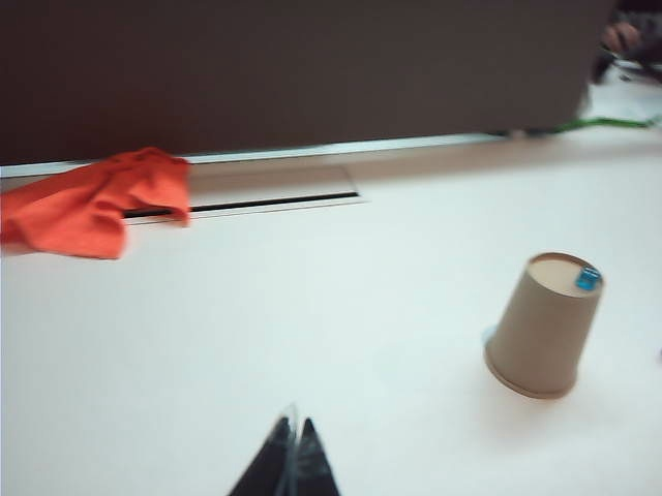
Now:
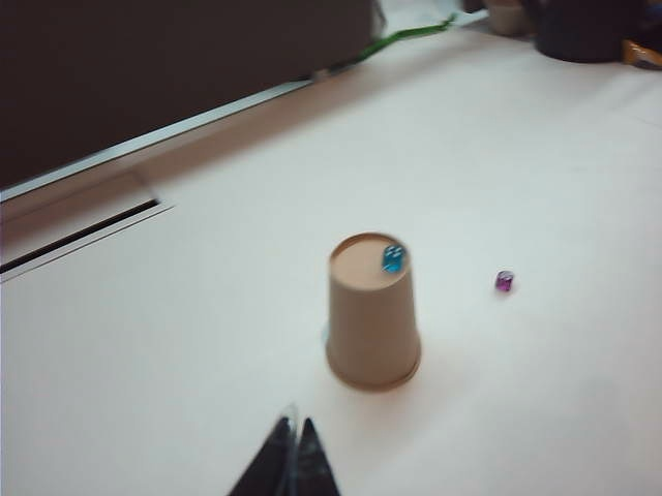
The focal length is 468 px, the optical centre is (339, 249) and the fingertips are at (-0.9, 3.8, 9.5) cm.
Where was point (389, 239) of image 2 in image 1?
[587, 264]
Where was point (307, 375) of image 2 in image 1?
[464, 363]
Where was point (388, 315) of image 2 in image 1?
[567, 325]
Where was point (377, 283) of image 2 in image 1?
[568, 291]
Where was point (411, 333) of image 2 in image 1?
[576, 356]
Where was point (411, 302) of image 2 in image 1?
[587, 327]
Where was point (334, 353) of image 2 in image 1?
[495, 351]
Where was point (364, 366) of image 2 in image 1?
[523, 367]
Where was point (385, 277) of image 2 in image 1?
[577, 290]
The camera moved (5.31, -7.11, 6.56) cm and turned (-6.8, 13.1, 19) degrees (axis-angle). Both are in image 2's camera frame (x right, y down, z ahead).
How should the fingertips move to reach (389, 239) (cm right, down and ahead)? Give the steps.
In image 1: (587, 264)
Lens distortion: small
With the camera's turn undone = (587, 264) rotated by (6.8, -13.1, -19) degrees = (450, 151)
Disparity in y = 151 - 239 = -88 px
Pixels from centre = 151 - 249 = -98 px
Depth = (focal length * move down - pixels from centre * move ahead) / disparity = (468 * (-7.11) - (-98) * 6.56) / (-88) = (-3327.48 - (-642.88)) / (-88) = -2684.6 / (-88) = 30.5 cm
Right of the camera = (x - centre x) * depth / focal length = (389 - 339) * 30.5 / 468 = 3.3 cm
Down from the camera = (y - centre y) * depth / focal length = (239 - 249) * 30.5 / 468 = -0.7 cm
From the fingertips = (right, down, depth) - fingertips = (3.3, -0.7, 30.5) - (-0.9, 3.8, 9.5) = (4.2, -4.5, 21.0) cm
Between the fingers? no
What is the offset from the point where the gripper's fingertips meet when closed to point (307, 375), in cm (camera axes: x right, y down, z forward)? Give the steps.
In image 1: (464, 363)
Lens distortion: small
With the camera's turn undone = (464, 363) rotated by (6.8, -13.1, -19) degrees = (374, 276)
Disparity in y = 276 - 375 = -99 px
Pixels from centre = 276 - 249 = 27 px
Depth = (focal length * move down - pixels from centre * move ahead) / disparity = (468 * (-7.11) - 27 * 6.56) / (-99) = (-3327.48 - 177.12) / (-99) = -3504.6 / (-99) = 35.4 cm
Right of the camera = (x - centre x) * depth / focal length = (307 - 339) * 35.4 / 468 = -2.4 cm
Down from the camera = (y - centre y) * depth / focal length = (375 - 249) * 35.4 / 468 = 9.5 cm
From the fingertips = (right, down, depth) - fingertips = (-2.4, 9.5, 35.4) - (-0.9, 3.8, 9.5) = (-1.5, 5.7, 25.9) cm
Between the fingers? no
